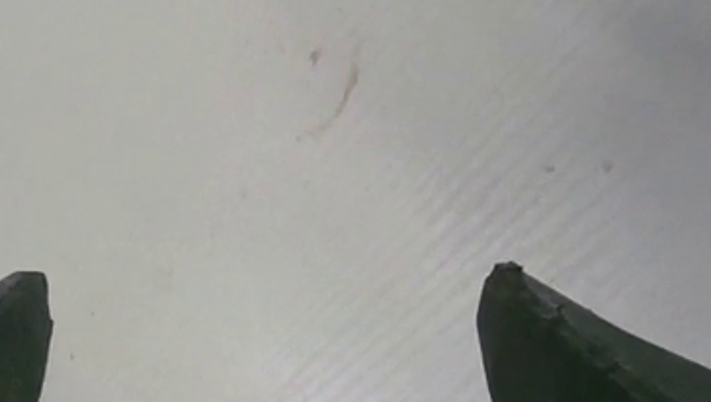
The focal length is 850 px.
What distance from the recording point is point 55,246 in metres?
0.367

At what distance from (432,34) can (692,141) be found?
8.2 cm

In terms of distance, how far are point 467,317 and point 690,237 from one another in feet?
0.244

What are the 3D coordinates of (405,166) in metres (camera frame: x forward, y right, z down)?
(0.284, 0.016, -0.011)

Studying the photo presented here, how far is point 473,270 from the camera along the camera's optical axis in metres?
0.283

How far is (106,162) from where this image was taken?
0.341m

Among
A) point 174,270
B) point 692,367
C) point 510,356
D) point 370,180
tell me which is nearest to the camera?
point 692,367

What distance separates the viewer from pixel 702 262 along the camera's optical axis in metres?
0.252

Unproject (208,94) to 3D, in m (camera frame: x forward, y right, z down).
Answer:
(0.311, -0.056, -0.040)

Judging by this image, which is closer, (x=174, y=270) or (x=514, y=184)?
(x=514, y=184)

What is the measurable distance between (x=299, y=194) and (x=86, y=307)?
5.01 inches

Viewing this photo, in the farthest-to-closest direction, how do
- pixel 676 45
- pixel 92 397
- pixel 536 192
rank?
1. pixel 92 397
2. pixel 536 192
3. pixel 676 45

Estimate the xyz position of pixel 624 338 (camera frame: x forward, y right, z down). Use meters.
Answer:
(0.112, 0.034, 0.018)

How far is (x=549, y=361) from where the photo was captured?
11.8 cm

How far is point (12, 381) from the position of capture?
12.4 centimetres

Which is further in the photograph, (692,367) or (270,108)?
(270,108)

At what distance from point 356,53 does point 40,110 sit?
15.3cm

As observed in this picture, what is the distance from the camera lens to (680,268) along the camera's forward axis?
255mm

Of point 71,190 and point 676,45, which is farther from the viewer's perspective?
point 71,190

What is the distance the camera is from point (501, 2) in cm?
25.8

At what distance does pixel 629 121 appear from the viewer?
0.252 m

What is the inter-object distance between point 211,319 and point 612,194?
163mm

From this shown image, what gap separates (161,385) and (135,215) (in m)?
0.076
